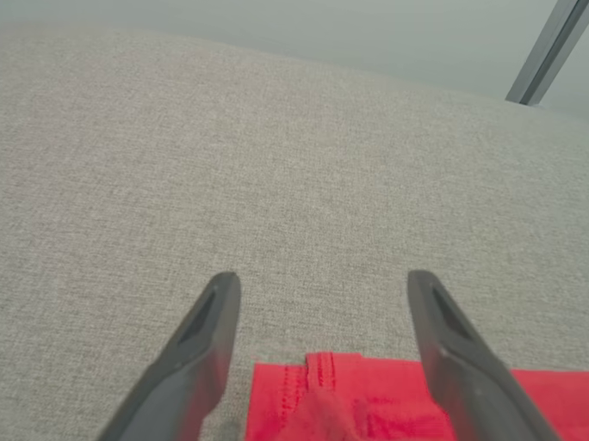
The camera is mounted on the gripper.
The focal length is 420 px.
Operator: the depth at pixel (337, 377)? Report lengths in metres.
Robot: 0.162
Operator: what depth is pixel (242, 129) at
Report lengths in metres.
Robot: 0.290
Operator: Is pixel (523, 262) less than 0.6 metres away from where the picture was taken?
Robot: yes
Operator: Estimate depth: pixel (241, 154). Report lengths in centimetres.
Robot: 27.1
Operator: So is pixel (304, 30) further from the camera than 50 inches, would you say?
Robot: no
